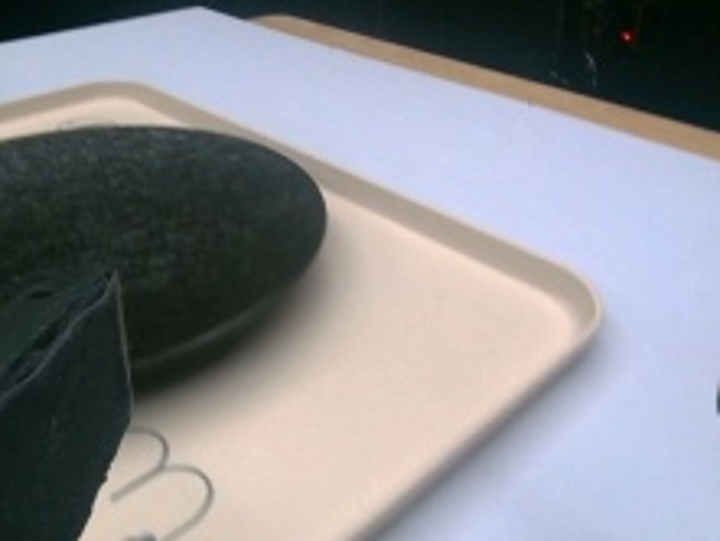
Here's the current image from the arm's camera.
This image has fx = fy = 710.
The point seen at column 34, row 255 is how far from the camera? Use cm. -> ~30.3 centimeters
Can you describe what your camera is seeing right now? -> A smooth, dark oval object rests on a cream tray with rounded corners, on a white surface, with a dark, rough-edged piece in the lower left and a dark background.
What depth does the camera see the surface at column 83, row 457 at? Use cm. -> ~7.9 centimeters
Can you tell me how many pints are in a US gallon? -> There are 8 US pints in a US gallon.
Let me know the depth of the point seen at column 148, row 516. Use cm. -> ~19.5 centimeters
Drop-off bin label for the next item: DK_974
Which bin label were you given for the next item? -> DK_974
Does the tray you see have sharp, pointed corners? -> No, the corners of the tray are rounded.
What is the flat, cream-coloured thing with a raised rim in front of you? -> A tray
